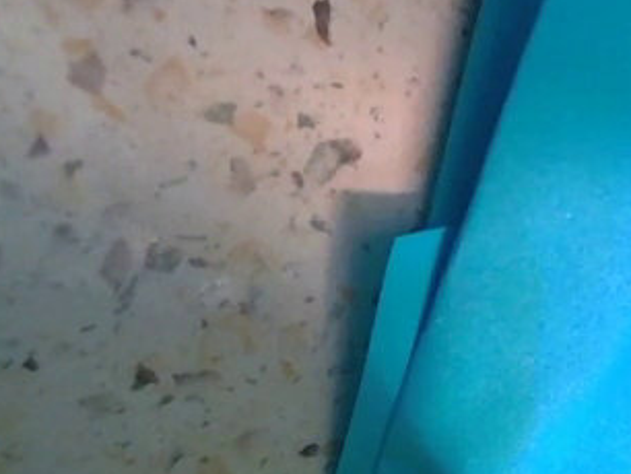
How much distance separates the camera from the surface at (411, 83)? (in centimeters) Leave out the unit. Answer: 7.6
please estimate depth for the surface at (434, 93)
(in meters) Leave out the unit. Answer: 0.078
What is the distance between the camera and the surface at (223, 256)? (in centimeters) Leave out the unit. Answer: 6.8
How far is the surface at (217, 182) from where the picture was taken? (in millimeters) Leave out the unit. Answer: 66
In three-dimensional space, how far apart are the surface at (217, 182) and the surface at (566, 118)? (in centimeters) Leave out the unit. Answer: 4.0
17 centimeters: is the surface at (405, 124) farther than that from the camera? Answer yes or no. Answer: No
